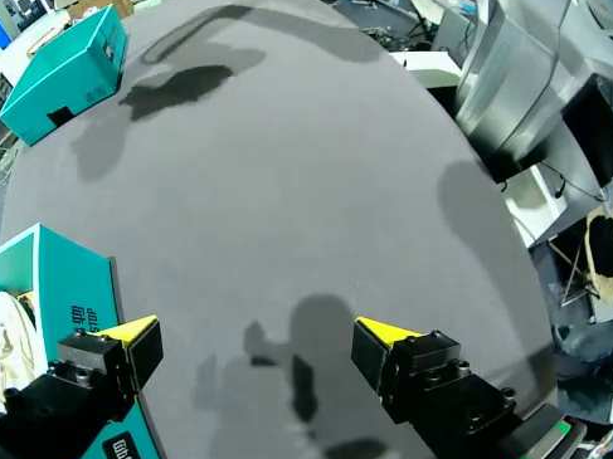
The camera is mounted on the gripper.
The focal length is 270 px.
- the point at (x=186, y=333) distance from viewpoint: 27.6 cm
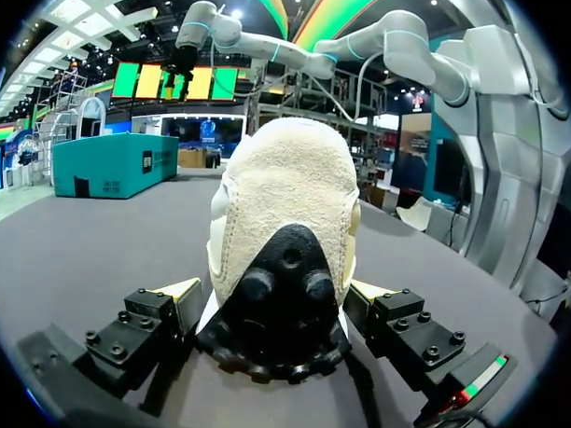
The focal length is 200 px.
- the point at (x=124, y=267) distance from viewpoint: 13.7 cm
